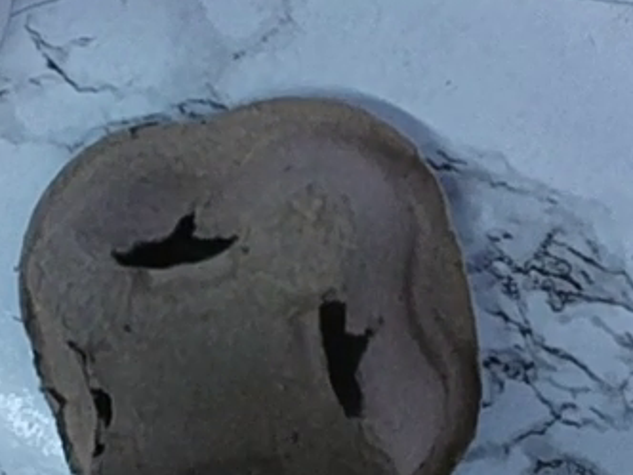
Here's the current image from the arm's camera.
Judging by depth only, is the point at [353, 42] nearer to the viewer than the point at [124, 374]?
A: No
B: Yes
A
Estimate depth: the point at [193, 308].
A: 4.2 in
B: 32.7 in
C: 16.5 in
D: 8.4 in
A
Which is at less depth: the point at [250, 170] or the point at [140, 58]?
A: the point at [140, 58]
B: the point at [250, 170]
B
In this picture, how far from the camera is the point at [2, 56]?
A: 11.3 in
B: 6.1 in
B
How far does the point at [466, 275] lie from the point of view of this shot?
A: 1.3 in
B: 2.8 in
C: 6.0 in
C
How far apart are the point at [2, 56] and the point at [466, 275] in real space, point to point?
A: 8.1 in
B: 12.7 in
C: 5.1 in
C
